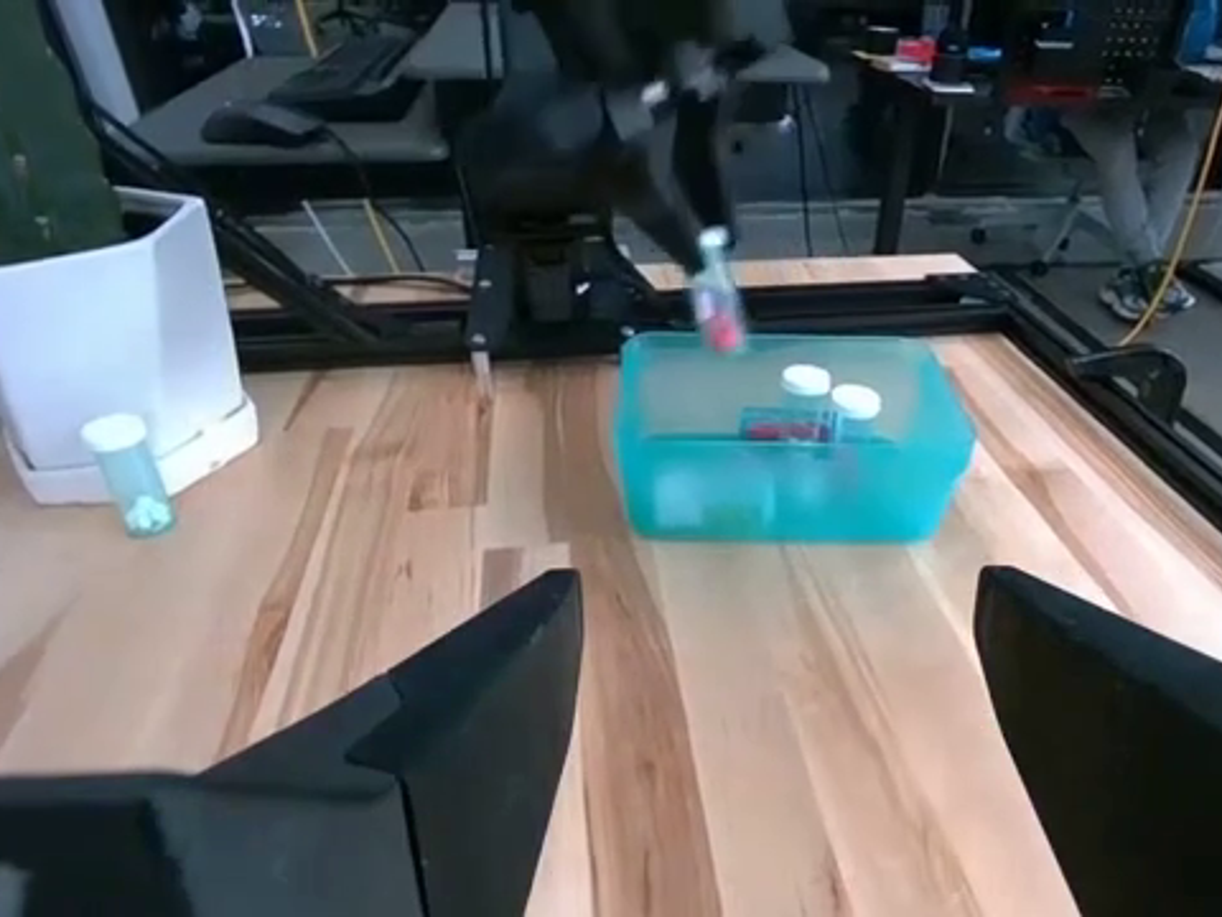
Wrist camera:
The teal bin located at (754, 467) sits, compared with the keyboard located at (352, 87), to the right in the photo.
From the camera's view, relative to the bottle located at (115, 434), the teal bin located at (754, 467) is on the right.
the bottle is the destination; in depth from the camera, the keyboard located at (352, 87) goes closer
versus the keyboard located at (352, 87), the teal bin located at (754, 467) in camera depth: closer
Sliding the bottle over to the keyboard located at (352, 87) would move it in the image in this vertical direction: up.
